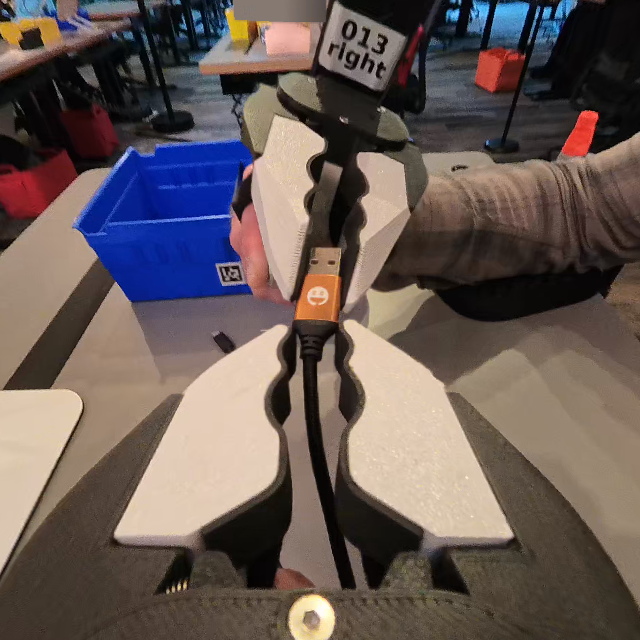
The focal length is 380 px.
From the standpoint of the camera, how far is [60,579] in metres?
0.053

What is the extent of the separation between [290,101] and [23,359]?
1.233ft

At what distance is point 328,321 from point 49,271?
0.524 meters

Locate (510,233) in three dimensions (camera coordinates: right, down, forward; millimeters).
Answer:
(173, -75, 356)

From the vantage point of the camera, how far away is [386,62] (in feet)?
0.701

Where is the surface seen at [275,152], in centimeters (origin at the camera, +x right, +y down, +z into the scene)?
(-1.8, -6.6, 16.0)

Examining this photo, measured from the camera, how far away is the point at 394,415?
85mm

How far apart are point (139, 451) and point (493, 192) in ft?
1.198

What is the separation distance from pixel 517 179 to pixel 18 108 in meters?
3.777

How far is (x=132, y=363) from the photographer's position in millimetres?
372

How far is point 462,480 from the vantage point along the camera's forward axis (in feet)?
0.227

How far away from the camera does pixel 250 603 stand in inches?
1.83

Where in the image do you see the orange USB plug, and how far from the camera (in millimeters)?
[316, 296], 125 millimeters

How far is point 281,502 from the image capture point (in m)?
0.070

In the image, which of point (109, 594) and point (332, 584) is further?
point (332, 584)

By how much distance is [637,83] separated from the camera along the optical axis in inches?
23.77
